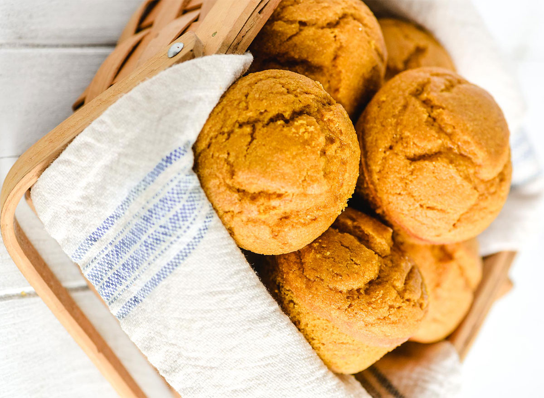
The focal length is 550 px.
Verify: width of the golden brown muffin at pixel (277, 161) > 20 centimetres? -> no
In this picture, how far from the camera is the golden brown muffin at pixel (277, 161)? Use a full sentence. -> The golden brown muffin at pixel (277, 161) lies at roughly 8 inches from the camera.
